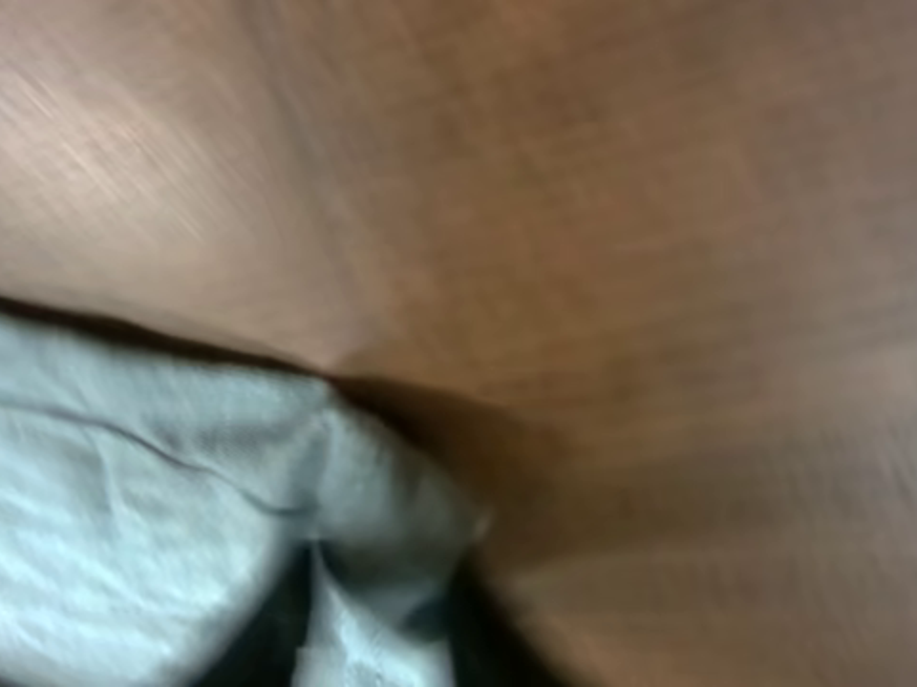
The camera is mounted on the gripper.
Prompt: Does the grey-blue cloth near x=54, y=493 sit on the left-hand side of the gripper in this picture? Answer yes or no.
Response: yes

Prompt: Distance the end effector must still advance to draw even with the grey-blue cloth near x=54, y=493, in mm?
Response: 21 millimeters

